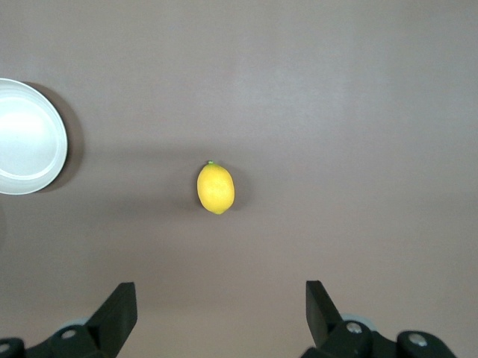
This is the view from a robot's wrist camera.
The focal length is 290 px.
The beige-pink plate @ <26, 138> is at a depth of 50.0 cm.
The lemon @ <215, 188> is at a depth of 48.1 cm.
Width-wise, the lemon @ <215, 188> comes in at 6.6 cm.
